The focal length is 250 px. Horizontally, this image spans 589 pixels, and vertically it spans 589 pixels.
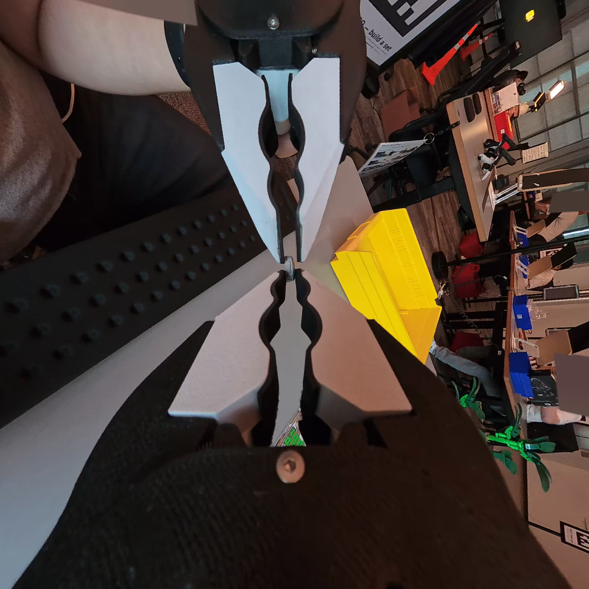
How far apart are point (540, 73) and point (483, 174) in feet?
19.523

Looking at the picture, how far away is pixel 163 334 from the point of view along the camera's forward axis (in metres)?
0.277

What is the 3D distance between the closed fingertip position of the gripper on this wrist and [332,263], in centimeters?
35.8

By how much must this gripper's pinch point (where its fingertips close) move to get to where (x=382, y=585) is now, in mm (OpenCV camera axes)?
(15, 57, -116)

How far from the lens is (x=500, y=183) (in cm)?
188.2

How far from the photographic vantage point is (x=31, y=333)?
0.194 m

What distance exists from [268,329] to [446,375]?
10.378ft

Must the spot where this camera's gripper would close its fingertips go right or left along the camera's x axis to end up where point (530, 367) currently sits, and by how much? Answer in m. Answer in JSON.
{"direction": "right", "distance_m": 1.753}

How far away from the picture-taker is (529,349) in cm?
212.2

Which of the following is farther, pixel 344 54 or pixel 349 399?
pixel 344 54

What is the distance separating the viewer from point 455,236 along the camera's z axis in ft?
13.254

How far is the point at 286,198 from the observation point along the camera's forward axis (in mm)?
410

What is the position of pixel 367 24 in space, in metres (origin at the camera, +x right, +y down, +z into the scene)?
(0.138, -0.511, 0.467)

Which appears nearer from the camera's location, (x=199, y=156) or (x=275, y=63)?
(x=275, y=63)

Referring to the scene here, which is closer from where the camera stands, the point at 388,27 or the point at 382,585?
the point at 382,585

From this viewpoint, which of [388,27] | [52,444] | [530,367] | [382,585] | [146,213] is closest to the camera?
[382,585]

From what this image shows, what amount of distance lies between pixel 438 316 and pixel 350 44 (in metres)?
0.618

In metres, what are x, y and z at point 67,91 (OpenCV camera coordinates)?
(-0.267, -0.239, 0.291)

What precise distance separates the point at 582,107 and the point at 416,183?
646.9cm

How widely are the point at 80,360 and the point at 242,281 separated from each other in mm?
196

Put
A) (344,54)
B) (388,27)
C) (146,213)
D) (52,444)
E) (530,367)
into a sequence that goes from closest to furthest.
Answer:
1. (344,54)
2. (52,444)
3. (146,213)
4. (388,27)
5. (530,367)

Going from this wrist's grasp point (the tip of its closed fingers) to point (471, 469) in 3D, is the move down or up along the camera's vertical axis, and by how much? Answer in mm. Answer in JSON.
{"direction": "down", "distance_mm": 51}

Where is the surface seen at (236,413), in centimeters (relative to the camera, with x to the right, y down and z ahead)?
(-1.6, 3.2, 6.6)

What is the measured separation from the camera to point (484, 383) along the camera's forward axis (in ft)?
7.155

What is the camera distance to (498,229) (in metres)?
4.025

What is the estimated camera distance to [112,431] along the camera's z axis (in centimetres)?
6.0

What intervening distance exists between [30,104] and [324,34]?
28.9 cm
